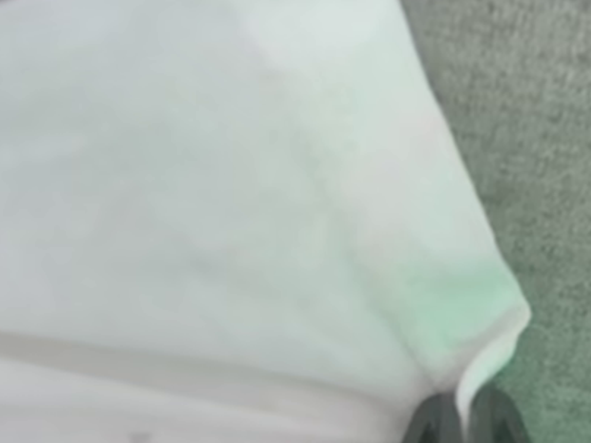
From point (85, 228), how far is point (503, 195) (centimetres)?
5.8 centimetres
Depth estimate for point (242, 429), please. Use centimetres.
10.1 centimetres
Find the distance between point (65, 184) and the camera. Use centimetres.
10.2 centimetres
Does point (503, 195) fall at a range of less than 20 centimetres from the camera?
yes
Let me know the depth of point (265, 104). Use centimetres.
9.9 centimetres
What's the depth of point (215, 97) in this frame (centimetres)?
10.0 centimetres
